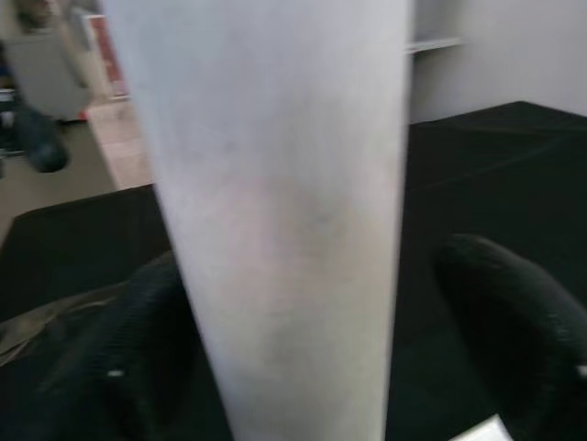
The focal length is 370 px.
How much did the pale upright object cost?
I can't tell its price from the photo.

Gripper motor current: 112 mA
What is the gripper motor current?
The gripper motor current is 112 mA.

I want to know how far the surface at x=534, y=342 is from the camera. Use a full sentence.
The distance between the camera and the surface at x=534, y=342 comes out to 6.2 centimetres.

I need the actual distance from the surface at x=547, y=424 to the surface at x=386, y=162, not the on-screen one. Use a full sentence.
The distance separating the surface at x=547, y=424 and the surface at x=386, y=162 is roughly 5.1 centimetres.

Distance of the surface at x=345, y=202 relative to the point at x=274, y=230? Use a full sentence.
The Euclidean distance from the point at x=274, y=230 to the surface at x=345, y=202 measures 1.1 centimetres.

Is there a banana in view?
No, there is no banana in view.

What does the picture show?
A blurry, pale silvery object stands upright close to the camera, between two dark gripper fingers and in front of a black-covered surface.

